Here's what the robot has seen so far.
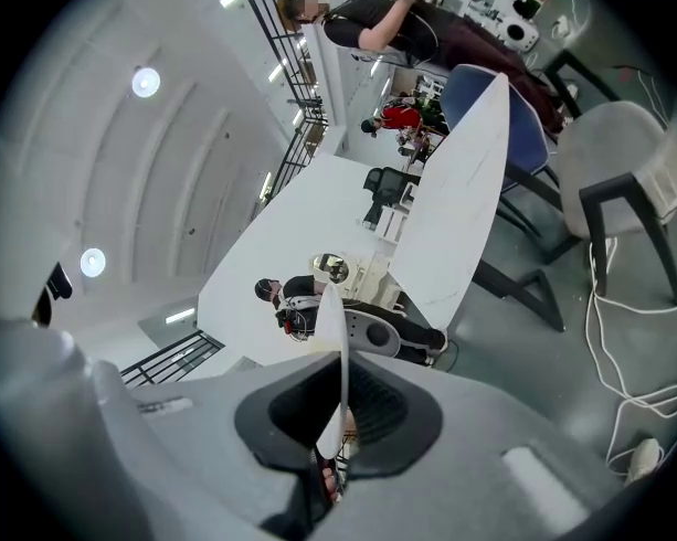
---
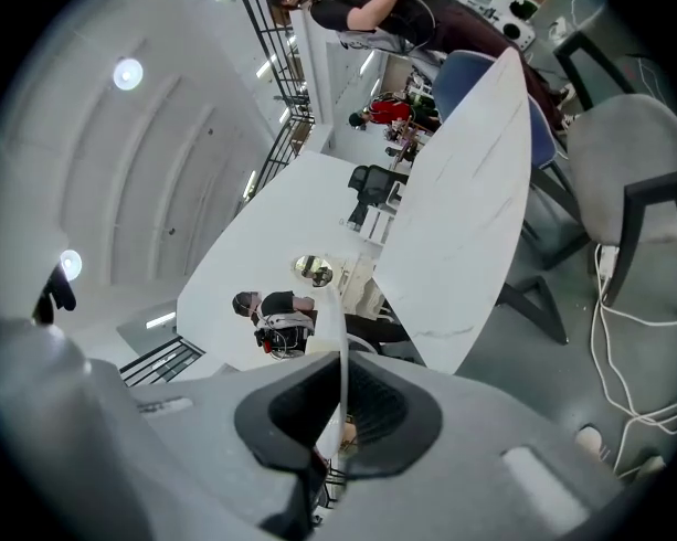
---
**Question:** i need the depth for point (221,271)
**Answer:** The depth is 2.32 meters.

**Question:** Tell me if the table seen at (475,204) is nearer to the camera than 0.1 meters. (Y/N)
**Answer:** N

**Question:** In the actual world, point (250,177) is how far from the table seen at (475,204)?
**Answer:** Roughly 7.46 meters.

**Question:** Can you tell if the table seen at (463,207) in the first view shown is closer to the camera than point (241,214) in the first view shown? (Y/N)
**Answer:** Y

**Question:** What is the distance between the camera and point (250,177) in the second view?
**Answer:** It's roughly 5.63 meters from the lens.

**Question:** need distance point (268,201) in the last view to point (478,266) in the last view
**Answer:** Around 2.57 meters, point to point.

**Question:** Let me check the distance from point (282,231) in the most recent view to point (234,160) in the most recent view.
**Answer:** About 4.96 meters apart.

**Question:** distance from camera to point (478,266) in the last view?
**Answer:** 0.19 meters, roughly.

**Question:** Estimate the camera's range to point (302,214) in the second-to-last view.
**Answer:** Looks like 2.39 meters.

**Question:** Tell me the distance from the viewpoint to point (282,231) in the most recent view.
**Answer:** It's about 2.24 meters away.

